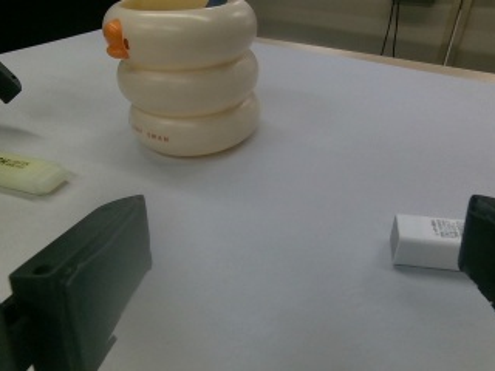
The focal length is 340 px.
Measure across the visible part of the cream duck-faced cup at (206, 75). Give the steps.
Physical size ~ 9.4 cm
Edge pixels: (118, 79), (257, 74)
Apparent size = sqrt((257 - 118)**2 + (79 - 74)**2) = 139 px
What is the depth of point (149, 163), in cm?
24.5
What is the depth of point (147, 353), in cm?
13.6
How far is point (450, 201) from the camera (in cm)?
20.7
